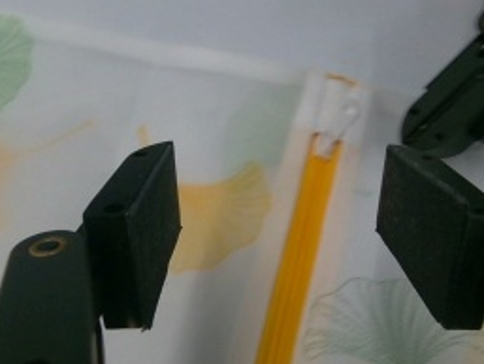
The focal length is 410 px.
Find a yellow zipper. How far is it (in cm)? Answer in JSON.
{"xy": [294, 274], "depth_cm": 13.7}
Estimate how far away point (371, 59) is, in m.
0.178
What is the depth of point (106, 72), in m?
0.170
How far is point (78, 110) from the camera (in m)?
0.162
